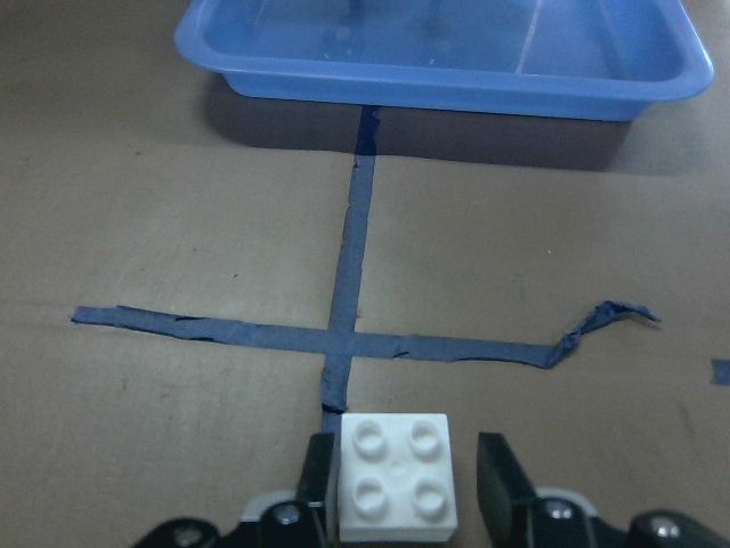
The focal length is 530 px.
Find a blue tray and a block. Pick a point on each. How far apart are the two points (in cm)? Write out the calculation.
Blue tray: pixel (597, 59), depth: about 31.0 cm
Block: pixel (396, 497), depth: about 14.4 cm
Offset in the image plane: about 22.5 cm
Depth offset = 31.0 - 14.4 = 16.6 cm
Total distance = sqrt(offset in the image plane^2 + depth offset^2) = sqrt(22.5^2 + 16.6^2) = 28.0 cm
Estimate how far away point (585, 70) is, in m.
0.304
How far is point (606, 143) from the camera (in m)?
0.267
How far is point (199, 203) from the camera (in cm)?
24.0
